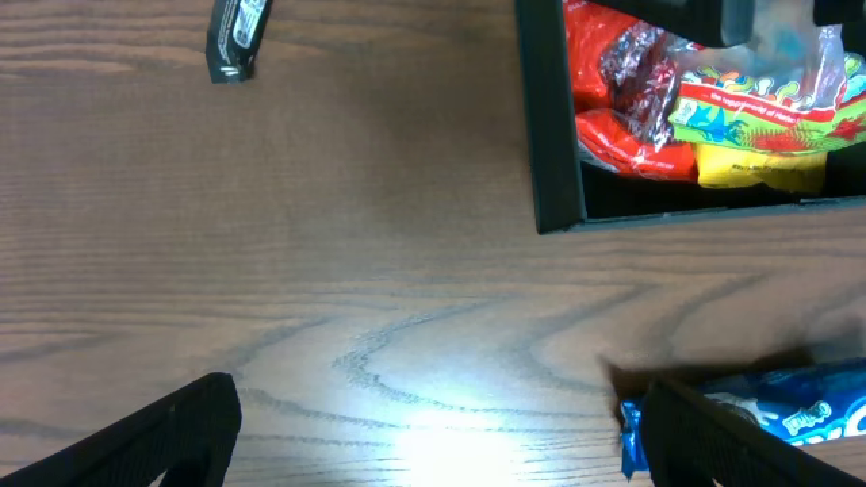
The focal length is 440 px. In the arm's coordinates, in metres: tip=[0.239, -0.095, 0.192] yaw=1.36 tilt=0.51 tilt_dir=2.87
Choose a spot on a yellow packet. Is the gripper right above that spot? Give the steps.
Yellow packet: pixel (732, 168)
Going straight down, the gripper lands at: (424, 311)
Error right in the image ≈ 0.179 m
Error up in the image ≈ 0.089 m
Image right, in the arm's axes = (cos(yaw), sin(yaw)) = (cos(1.36), sin(1.36)) = (0.209, 0.978)
Image up, in the arm's axes = (-sin(yaw), cos(yaw)) = (-0.978, 0.209)
Move = error right × image right + error up × image up = 0.179 × (0.209, 0.978) + 0.089 × (-0.978, 0.209) = (-0.050, 0.194) m
Goal = tip + move = (0.239, -0.095) + (-0.050, 0.194) = (0.189, 0.099) m
Distance to move = √((-0.050)² + 0.194²) = 0.200 m
Lined up (within 0.02 m)? 0.200 ≥ 0.02, so no
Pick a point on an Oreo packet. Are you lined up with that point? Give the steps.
Oreo packet: pixel (226, 65)
Going straight down, the gripper lands at: (424, 311)
Error right in the image ≈ -0.130 m
Error up in the image ≈ 0.159 m
Image right, in the arm's axes = (cos(yaw), sin(yaw)) = (cos(1.36), sin(1.36)) = (0.209, 0.978)
Image up, in the arm's axes = (-sin(yaw), cos(yaw)) = (-0.978, 0.209)
Move = error right × image right + error up × image up = -0.130 × (0.209, 0.978) + 0.159 × (-0.978, 0.209) = (-0.183, -0.094) m
Goal = tip + move = (0.239, -0.095) + (-0.183, -0.094) = (0.056, -0.189) m
Distance to move = √((-0.183)² + (-0.094)²) = 0.206 m
Lined up (within 0.02 m)? 0.206 ≥ 0.02, so no
